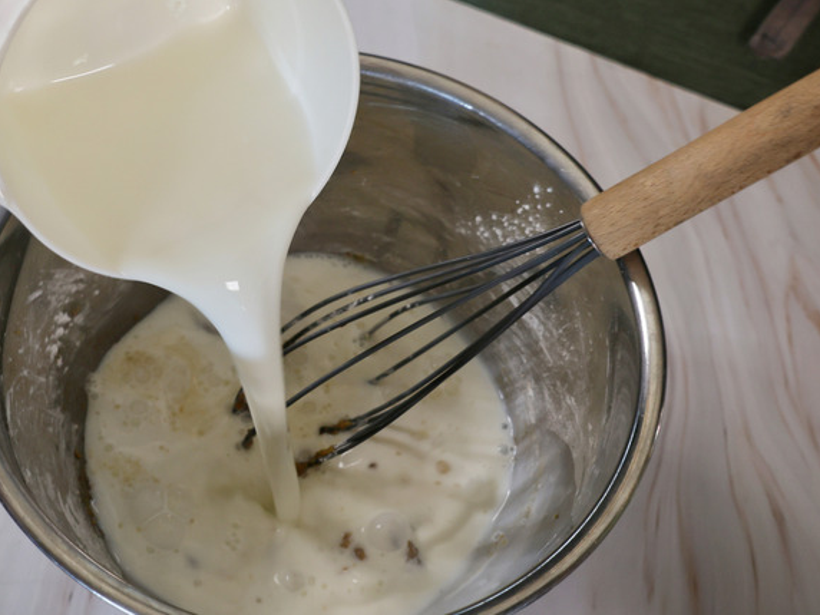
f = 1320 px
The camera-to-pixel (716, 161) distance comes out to 346 mm.
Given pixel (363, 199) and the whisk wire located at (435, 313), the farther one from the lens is pixel (363, 199).
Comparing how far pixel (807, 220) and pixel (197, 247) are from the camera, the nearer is pixel (197, 247).
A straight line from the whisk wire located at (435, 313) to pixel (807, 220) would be 186 mm long.
